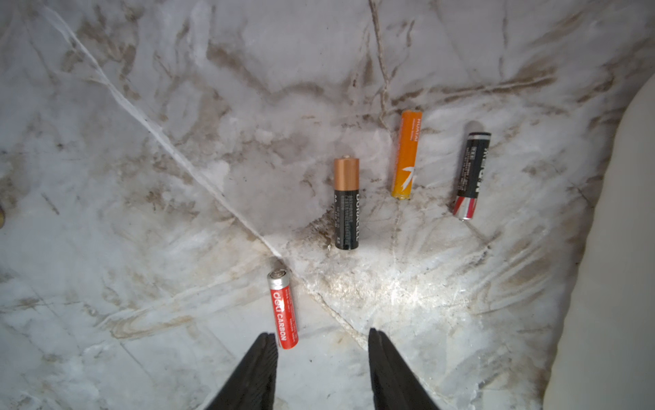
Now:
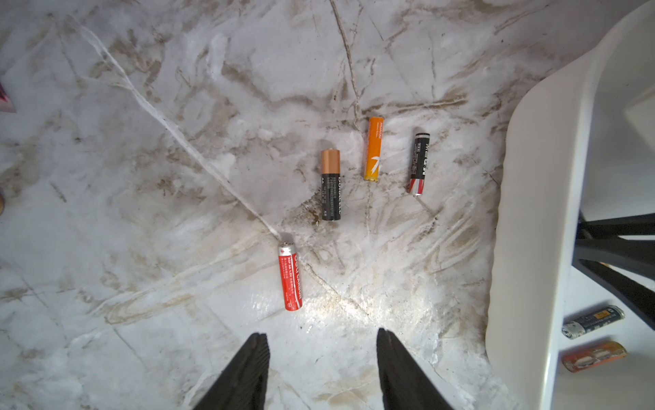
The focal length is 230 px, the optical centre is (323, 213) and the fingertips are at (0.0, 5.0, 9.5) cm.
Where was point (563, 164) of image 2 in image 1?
out of view
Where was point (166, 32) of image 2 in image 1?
[137, 6]
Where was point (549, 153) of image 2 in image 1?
out of view
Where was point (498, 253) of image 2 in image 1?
[577, 297]
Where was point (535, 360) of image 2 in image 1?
out of view
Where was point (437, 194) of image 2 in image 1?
[494, 215]
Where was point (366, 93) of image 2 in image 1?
[399, 74]
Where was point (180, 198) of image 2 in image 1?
[171, 213]
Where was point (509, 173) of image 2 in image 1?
[610, 187]
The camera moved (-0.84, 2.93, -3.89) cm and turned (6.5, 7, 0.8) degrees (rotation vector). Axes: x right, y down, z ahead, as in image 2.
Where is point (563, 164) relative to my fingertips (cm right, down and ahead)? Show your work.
Same point in image 1: out of view, so can't triangulate
Depth by eye ~ 12.4 cm
Right of the camera = (x - centre x) * depth / focal length = (563 - 323) * 12.4 / 230 = 12.9 cm
Down from the camera = (y - centre y) * depth / focal length = (164 - 213) * 12.4 / 230 = -2.6 cm
Offset = (right, down, depth) - fingertips = (12.9, -2.6, 12.4) - (0.0, 5.0, 9.5) = (12.9, -7.6, 2.9) cm
Is that point where the fingertips would close? no
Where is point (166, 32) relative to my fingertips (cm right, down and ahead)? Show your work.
Same point in image 1: (137, 6)
Lens distortion: small
With the camera's turn undone = (137, 6) rotated by (-6.5, -7, -0.8) degrees = (104, 33)
Disparity in x = 104 - 166 = -62 px
Pixels from centre = 104 - 323 = -219 px
Depth = (focal length * move right - pixels from centre * move ahead) / disparity = (230 * (-0.84) - (-219) * (-3.89)) / (-62) = (-193.2 - 851.91) / (-62) = -1045.11 / (-62) = 16.9 cm
Right of the camera ~ -11.6 cm
Down from the camera ~ -12.5 cm
Offset = (right, down, depth) - fingertips = (-11.6, -12.5, 16.9) - (0.0, 5.0, 9.5) = (-11.6, -17.5, 7.4) cm
Is that point where the fingertips would close? no
